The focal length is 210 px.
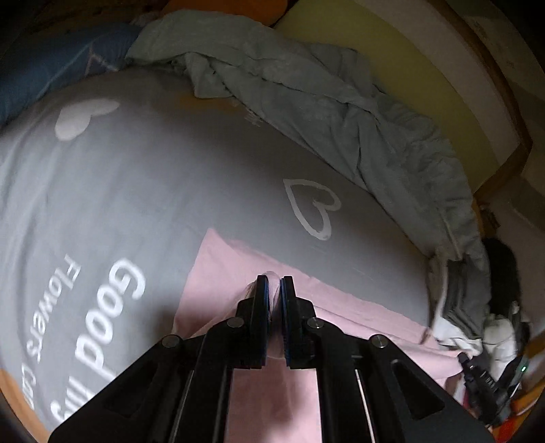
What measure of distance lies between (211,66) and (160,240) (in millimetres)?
430

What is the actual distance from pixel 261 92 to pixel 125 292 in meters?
0.476

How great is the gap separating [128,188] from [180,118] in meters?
0.173

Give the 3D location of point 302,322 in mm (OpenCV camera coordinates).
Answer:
(14, 43, 87)

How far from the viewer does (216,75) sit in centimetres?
38.0

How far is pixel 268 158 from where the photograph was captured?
1.120 ft

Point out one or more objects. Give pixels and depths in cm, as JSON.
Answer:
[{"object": "bed", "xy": [170, 177], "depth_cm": 22.0}]

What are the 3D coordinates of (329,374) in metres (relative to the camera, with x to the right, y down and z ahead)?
(0.019, 0.047, 0.054)

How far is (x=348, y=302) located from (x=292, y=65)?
0.539 m

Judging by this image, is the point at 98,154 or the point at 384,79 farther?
the point at 384,79

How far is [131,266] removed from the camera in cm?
14.9

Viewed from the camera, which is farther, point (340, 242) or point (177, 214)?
point (340, 242)

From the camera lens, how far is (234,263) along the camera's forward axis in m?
0.203

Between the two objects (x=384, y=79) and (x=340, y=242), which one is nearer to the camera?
(x=340, y=242)

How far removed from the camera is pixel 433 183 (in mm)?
551

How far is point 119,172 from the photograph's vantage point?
0.186 meters

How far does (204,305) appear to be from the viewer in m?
0.166

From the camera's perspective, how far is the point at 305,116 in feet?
1.424
